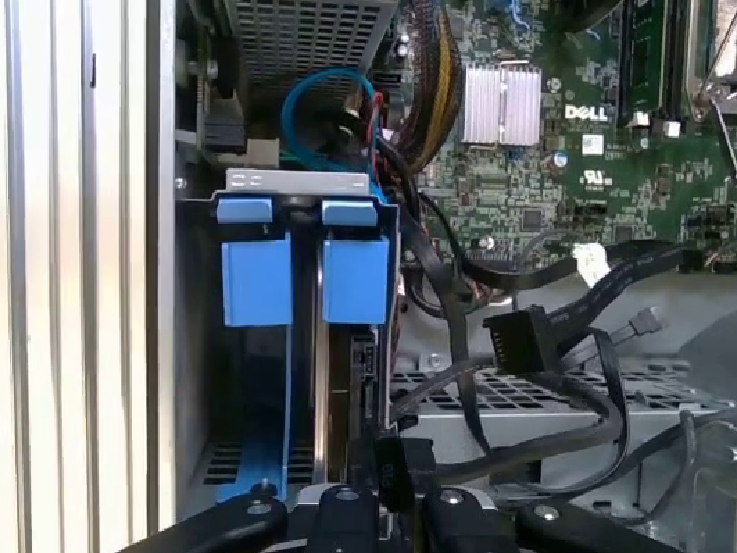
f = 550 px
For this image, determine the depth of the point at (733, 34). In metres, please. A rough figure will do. 0.33m
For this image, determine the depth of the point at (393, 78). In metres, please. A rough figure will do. 0.30m
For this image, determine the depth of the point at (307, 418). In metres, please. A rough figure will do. 0.21m
